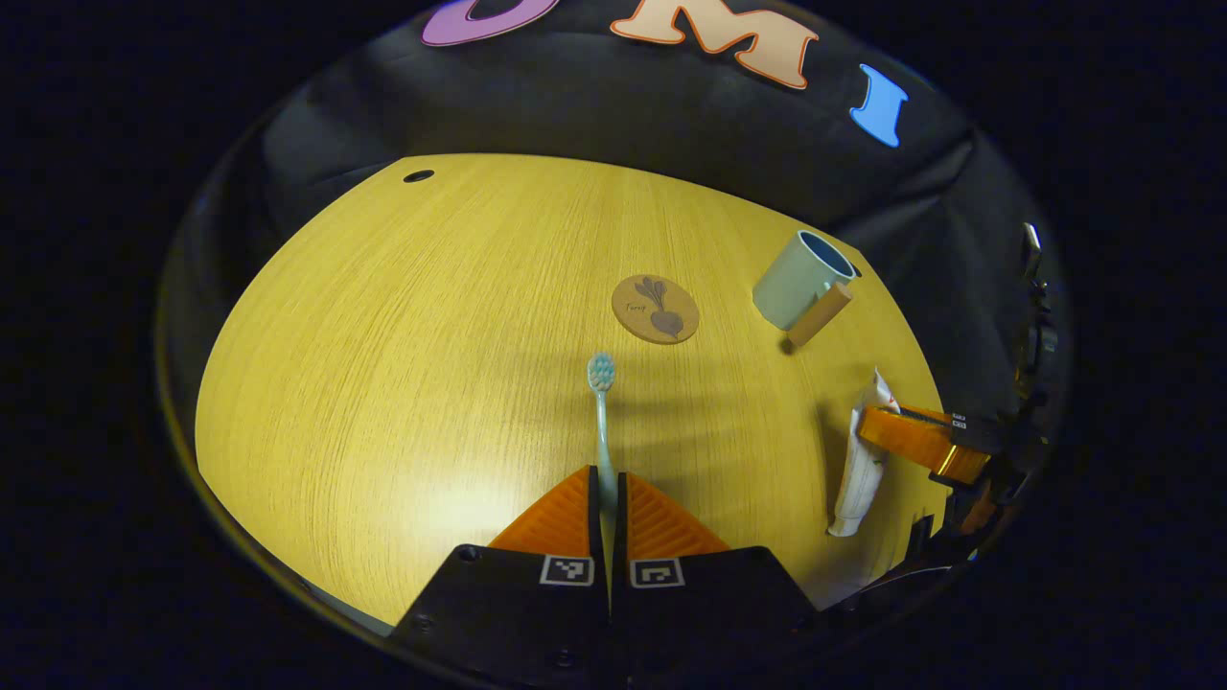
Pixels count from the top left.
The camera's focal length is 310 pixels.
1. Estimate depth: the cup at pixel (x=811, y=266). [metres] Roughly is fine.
0.22 m
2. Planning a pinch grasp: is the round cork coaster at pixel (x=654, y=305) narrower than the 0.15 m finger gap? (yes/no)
yes
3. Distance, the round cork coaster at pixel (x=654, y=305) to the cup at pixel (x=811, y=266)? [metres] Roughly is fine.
0.15 m
